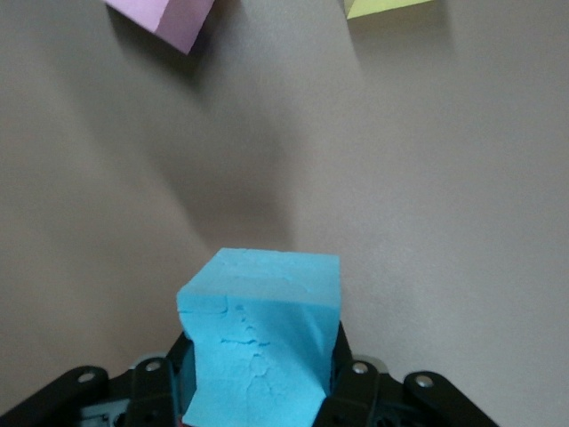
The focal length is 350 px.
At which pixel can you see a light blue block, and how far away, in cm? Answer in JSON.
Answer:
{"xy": [258, 337], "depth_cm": 12.6}

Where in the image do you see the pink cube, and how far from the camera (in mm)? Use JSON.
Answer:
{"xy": [164, 19], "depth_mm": 176}

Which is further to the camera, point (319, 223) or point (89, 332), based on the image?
point (89, 332)

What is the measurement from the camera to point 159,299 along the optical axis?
0.902 feet

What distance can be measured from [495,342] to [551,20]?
233 millimetres

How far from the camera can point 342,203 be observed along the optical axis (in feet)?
0.822

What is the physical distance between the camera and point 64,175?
25.1 cm

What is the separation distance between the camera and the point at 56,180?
252 mm

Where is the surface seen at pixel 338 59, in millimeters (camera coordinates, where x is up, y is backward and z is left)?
(104, -225, -34)

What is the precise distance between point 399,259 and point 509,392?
15.8cm

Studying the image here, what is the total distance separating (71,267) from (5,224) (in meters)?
0.058

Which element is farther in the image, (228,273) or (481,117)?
(481,117)

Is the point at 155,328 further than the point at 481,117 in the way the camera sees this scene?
Yes

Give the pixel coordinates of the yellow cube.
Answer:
[384,6]

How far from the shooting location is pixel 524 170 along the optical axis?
24.0 cm

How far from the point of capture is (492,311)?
269 millimetres

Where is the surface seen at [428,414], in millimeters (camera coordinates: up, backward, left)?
(-55, -96, -40)

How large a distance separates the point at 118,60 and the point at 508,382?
15.35 inches

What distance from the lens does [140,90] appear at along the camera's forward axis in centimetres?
23.4

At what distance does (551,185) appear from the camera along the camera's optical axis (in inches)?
9.54
